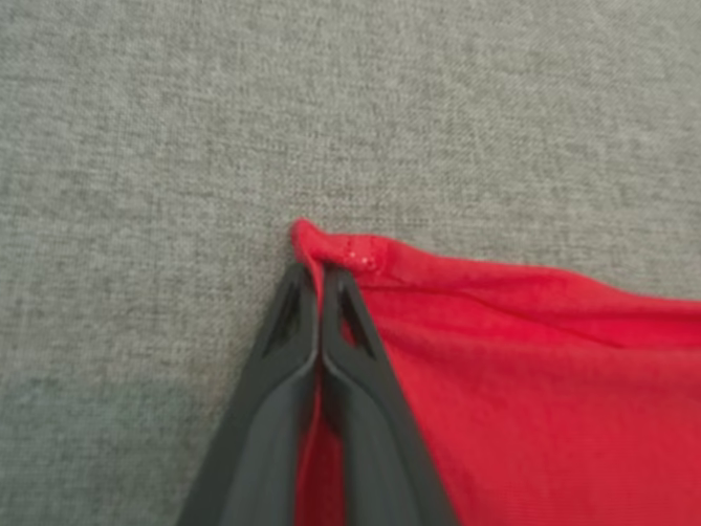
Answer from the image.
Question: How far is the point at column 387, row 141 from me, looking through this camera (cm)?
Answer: 10.2 centimetres

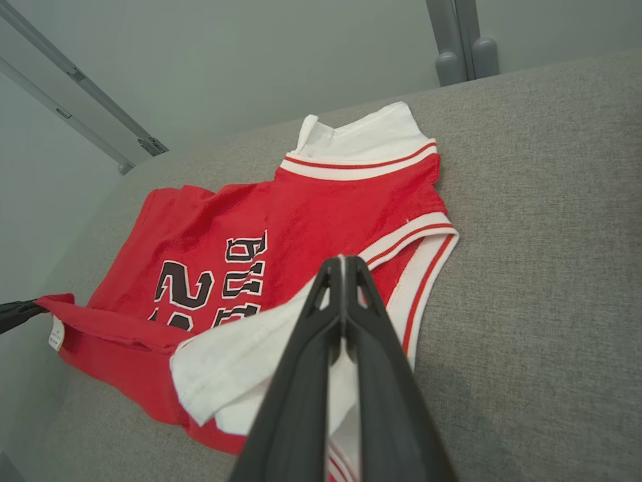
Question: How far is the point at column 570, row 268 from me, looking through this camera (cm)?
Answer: 16.9 centimetres

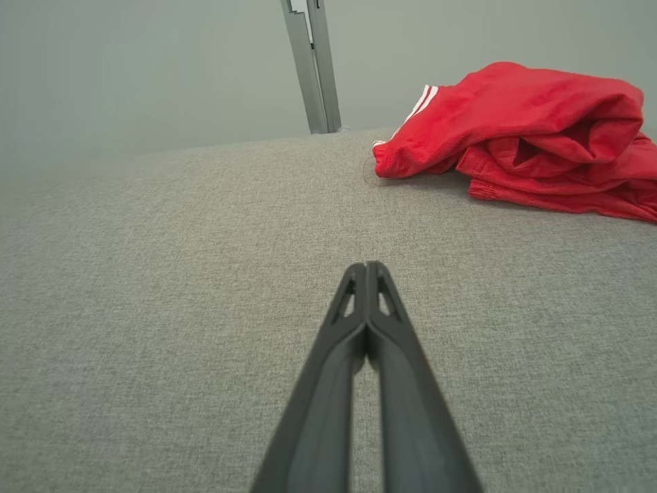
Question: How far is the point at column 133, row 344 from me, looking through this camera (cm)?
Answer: 21.3 centimetres

